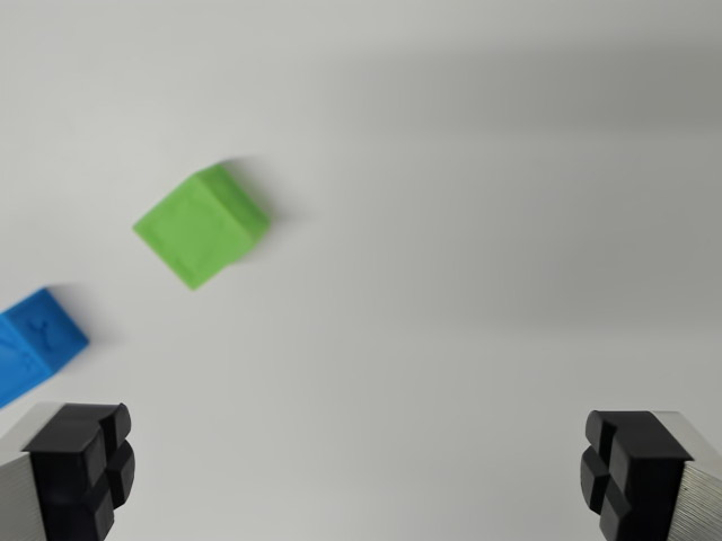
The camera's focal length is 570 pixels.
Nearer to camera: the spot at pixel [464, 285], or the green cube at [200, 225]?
green cube at [200, 225]
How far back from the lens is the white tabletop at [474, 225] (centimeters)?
40.2
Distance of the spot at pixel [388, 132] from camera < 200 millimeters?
no
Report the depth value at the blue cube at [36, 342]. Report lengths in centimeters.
38.7
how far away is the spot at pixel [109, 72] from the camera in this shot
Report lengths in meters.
0.376
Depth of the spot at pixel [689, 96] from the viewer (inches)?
14.8
